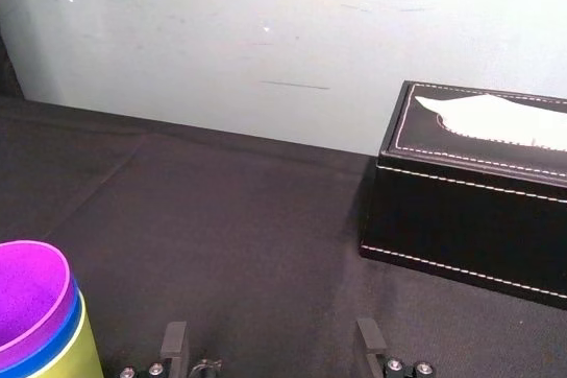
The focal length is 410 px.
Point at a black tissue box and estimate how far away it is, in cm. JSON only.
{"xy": [481, 195], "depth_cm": 25.2}
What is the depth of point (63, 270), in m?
0.189
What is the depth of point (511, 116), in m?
0.281
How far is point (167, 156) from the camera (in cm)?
45.1
